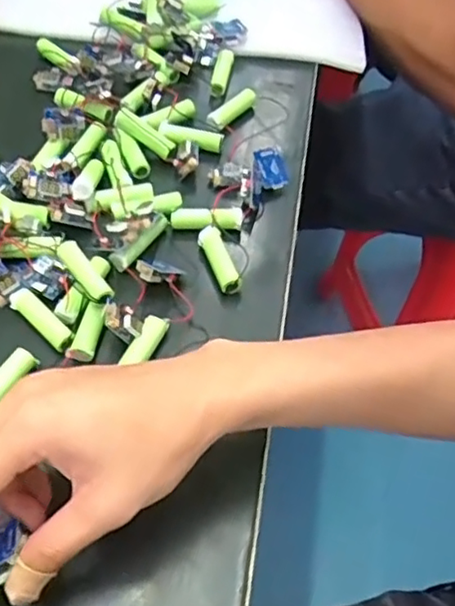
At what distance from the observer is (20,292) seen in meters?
0.396

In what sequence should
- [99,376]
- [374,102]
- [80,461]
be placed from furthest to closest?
1. [374,102]
2. [99,376]
3. [80,461]

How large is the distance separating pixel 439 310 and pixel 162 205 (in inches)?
27.53

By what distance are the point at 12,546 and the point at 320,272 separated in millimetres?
1141

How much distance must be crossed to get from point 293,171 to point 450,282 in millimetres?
590

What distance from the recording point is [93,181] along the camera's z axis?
0.447 m

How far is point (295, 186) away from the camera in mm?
479

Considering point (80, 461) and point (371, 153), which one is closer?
point (80, 461)

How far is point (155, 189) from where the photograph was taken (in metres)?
0.481

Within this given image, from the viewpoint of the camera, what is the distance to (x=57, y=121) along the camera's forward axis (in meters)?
0.476

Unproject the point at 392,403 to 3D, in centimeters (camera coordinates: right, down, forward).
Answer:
(8.7, 5.3, 33.3)

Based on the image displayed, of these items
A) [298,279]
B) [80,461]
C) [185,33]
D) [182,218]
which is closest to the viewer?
[80,461]

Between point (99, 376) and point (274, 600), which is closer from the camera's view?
point (99, 376)

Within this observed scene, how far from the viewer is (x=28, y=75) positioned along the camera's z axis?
0.556 meters

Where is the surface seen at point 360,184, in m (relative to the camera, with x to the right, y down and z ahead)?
(0.171, -0.151, 0.827)

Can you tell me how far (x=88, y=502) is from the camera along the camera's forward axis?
0.261 m

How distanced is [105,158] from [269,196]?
12.8 cm

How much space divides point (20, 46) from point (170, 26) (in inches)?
5.44

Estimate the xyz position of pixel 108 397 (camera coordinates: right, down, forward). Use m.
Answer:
(-0.051, 0.040, 0.265)

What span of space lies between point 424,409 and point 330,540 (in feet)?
2.798

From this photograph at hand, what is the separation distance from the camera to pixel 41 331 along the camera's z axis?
389mm

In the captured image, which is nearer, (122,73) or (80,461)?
(80,461)

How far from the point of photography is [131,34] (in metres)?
0.566
